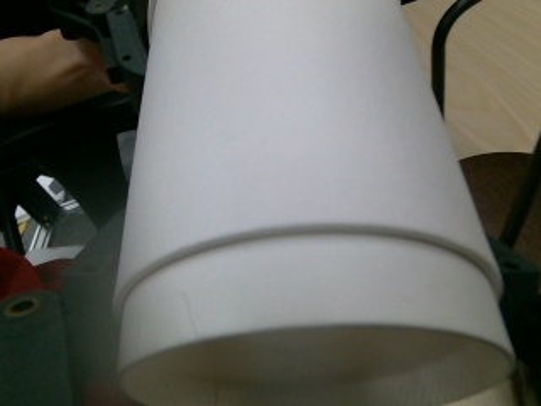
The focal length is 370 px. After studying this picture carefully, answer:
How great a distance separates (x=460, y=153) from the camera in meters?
0.279

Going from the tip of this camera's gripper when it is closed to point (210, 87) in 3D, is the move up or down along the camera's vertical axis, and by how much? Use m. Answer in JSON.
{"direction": "up", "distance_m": 0.029}

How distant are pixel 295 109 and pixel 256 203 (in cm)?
2.0

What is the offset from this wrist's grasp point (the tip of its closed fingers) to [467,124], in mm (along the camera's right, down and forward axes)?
(153, -69, 185)

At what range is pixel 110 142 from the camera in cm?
41.5

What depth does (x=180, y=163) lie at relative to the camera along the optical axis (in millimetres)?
66

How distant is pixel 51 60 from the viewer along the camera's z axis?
33.0 centimetres

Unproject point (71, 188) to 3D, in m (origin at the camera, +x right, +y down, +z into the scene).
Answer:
(-0.247, -0.018, 0.442)

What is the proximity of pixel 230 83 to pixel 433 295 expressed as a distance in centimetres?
5.0

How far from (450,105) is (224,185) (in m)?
0.312

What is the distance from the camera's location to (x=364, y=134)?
0.213 feet

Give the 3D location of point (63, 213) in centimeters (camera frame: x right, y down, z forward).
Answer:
(-92.9, 4.9, 159.1)

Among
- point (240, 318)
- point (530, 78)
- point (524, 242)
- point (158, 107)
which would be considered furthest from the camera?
point (530, 78)

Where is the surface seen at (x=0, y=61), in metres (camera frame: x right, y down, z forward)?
(-0.269, -0.141, 0.349)

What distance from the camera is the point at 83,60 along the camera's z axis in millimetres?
319

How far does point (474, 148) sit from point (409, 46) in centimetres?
22.7

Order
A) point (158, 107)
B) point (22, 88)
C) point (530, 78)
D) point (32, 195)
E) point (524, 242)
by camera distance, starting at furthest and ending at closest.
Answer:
point (32, 195) > point (22, 88) > point (530, 78) > point (524, 242) > point (158, 107)

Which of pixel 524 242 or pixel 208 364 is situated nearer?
pixel 208 364

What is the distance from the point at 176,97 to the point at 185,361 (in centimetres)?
4.9

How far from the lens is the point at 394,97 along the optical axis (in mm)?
73

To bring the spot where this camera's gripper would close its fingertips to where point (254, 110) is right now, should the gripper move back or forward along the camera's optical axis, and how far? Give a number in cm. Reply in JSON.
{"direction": "back", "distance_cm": 4.7}

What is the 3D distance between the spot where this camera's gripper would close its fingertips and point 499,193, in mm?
184

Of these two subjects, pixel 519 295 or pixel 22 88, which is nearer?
pixel 519 295

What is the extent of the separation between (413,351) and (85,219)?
163.8 centimetres

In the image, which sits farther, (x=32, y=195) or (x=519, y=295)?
(x=32, y=195)

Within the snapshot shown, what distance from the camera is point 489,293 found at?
66 millimetres

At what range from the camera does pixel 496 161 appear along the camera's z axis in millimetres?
251
